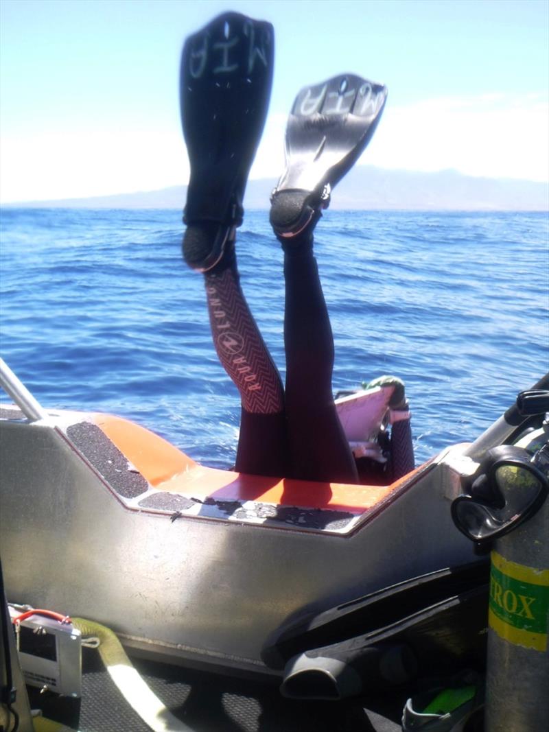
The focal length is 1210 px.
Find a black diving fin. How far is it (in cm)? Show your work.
Location: (221, 127)
Endpoints: (204, 269), (234, 12)
Span in pixels = √((234 - 204)² + (269 - 12)²) = 259 px
Real span ≈ 56.0 cm
Distance = focal length · real span / span in pixels = 1210 · 56.0 / 259 = 261.6 cm
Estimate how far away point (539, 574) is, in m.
1.795
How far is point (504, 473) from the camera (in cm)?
178.2
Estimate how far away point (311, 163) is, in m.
2.566
